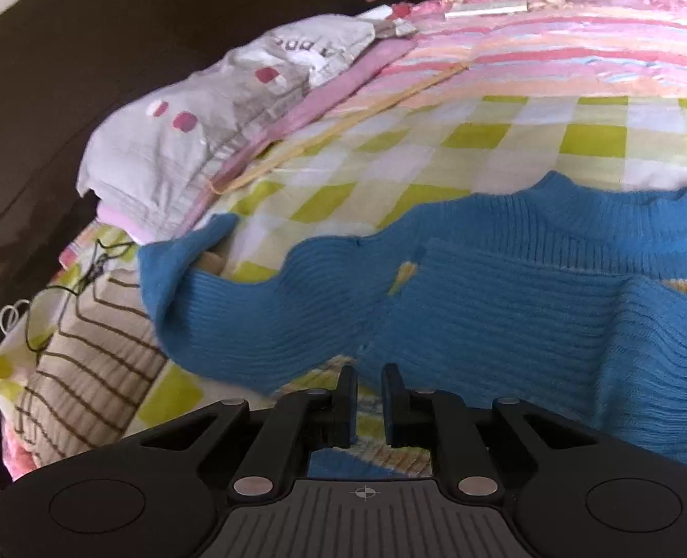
the spot at pixel column 404, row 355 vs the spot at pixel column 139, row 366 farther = spot at pixel column 139, row 366
the spot at pixel column 94, row 419 to the spot at pixel column 361, row 217 straight line (cm) = 28.5
depth at the spot at pixel column 361, row 217 (cm) = 30.7
the spot at pixel column 646, row 351 camera distance (cm) = 12.3
range delta the spot at pixel column 73, row 287 minus the spot at pixel column 94, row 419 (cm) = 30.9
camera range to the spot at pixel column 118, row 193 (cm) = 46.0
